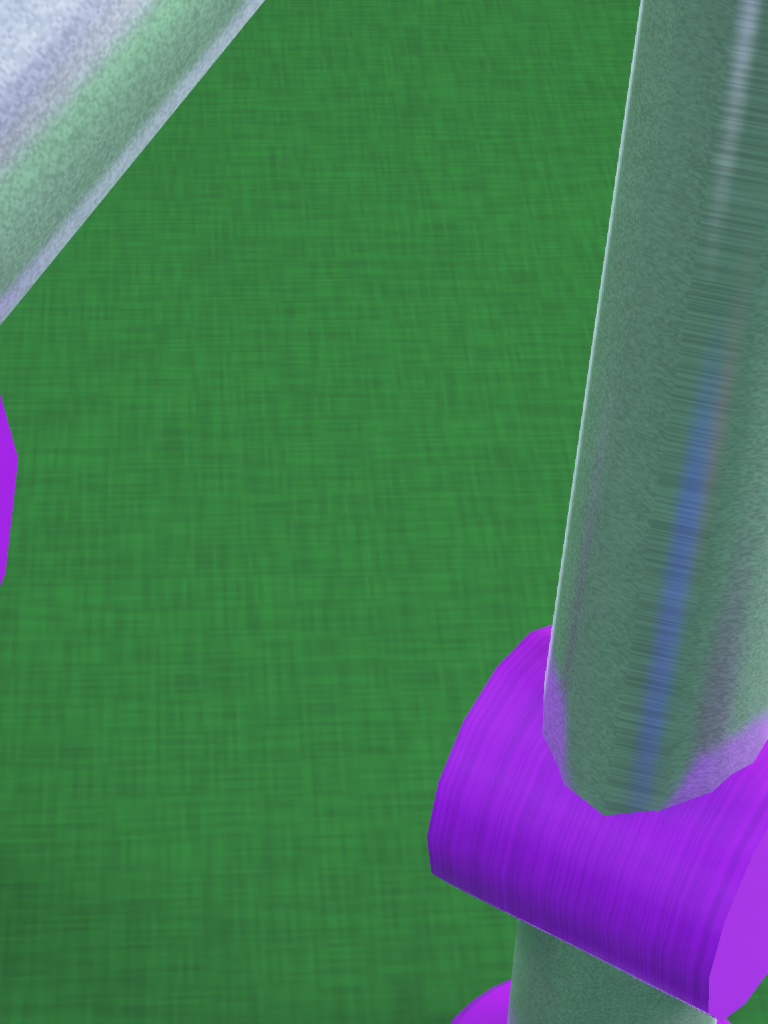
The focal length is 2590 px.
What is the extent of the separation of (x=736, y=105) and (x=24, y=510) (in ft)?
2.093

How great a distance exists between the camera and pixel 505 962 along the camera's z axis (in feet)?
3.357

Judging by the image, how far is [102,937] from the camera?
1.026 meters

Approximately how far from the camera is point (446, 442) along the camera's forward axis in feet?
4.227

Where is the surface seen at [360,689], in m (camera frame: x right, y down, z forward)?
(-0.010, 0.078, 1.144)

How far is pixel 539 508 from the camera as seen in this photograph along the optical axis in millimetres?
1250

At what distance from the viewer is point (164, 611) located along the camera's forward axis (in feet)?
3.873

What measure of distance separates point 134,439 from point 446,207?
0.275 m

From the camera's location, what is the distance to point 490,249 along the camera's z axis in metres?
1.428

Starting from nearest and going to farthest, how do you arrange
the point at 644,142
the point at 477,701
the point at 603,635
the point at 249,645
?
the point at 644,142
the point at 603,635
the point at 477,701
the point at 249,645

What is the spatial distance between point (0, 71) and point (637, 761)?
1.420ft

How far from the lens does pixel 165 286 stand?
138.8cm

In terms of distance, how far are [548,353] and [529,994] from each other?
0.540m

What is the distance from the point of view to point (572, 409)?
1.314m

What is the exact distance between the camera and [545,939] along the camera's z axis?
850 mm

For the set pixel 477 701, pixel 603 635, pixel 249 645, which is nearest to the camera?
pixel 603 635

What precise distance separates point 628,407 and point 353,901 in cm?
37.9

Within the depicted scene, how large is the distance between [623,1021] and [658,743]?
12.2cm

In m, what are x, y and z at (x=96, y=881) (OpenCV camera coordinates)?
(-0.116, 0.149, 1.049)

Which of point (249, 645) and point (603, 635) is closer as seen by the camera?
point (603, 635)

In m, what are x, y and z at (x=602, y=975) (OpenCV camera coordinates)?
(0.071, 0.151, 0.843)
